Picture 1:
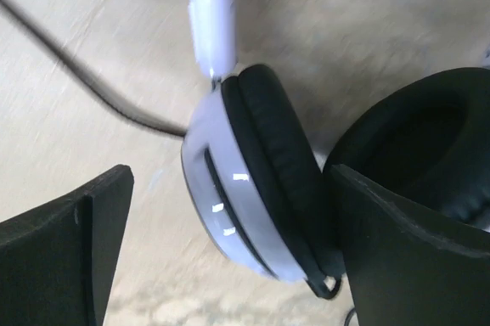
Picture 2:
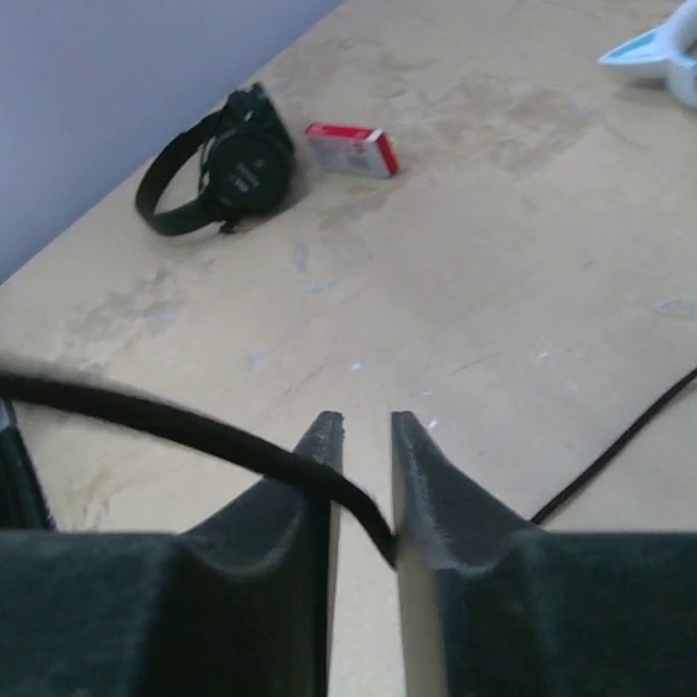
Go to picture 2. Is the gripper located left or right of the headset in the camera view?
Right.

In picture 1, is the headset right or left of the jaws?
Right.

